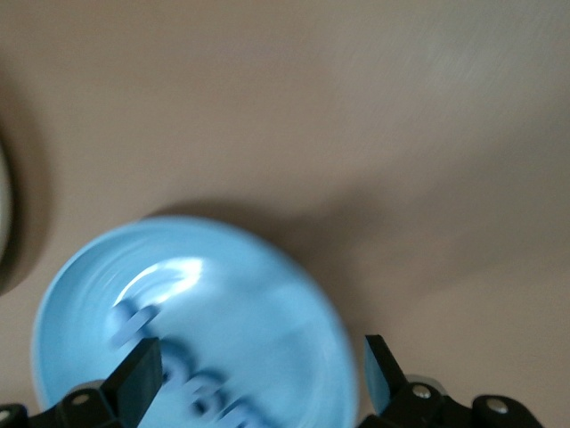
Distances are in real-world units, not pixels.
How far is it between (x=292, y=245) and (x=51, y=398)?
19.3 cm

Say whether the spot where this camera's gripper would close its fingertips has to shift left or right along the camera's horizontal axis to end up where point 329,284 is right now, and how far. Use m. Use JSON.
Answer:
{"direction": "right", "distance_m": 0.036}

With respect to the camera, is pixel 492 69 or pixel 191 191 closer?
pixel 492 69

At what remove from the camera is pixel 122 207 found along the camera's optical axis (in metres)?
0.221

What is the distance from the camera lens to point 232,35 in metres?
0.191

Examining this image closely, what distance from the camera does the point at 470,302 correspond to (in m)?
0.197

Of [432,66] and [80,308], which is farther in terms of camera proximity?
[80,308]

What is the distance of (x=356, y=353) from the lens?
0.213 meters

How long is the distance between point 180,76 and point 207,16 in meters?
0.036

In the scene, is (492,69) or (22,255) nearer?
(492,69)

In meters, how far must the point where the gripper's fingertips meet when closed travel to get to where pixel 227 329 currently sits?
0.062

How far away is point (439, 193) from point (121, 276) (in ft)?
0.651

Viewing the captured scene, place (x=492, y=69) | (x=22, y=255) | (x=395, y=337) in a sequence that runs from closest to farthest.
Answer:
(x=492, y=69), (x=395, y=337), (x=22, y=255)

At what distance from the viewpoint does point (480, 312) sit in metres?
0.197

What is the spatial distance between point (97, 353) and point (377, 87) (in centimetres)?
24.7

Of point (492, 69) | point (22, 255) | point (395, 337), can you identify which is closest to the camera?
point (492, 69)

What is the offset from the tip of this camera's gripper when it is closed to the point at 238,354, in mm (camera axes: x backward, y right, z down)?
(-56, -21, 29)

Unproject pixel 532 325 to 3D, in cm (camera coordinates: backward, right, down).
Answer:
(-19.3, 13.9, 6.2)

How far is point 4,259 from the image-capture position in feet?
0.797

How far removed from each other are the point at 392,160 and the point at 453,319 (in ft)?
0.327

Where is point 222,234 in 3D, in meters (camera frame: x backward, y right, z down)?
(-0.203, -0.038, 0.011)

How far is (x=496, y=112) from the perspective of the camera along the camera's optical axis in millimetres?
177

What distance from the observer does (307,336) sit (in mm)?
210

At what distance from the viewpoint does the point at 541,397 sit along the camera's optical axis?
0.658 ft

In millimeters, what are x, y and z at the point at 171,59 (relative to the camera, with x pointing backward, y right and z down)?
(-199, -67, -90)

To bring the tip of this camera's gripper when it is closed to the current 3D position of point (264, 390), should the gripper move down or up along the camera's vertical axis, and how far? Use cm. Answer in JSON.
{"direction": "down", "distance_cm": 5.3}

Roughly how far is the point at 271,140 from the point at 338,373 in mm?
144
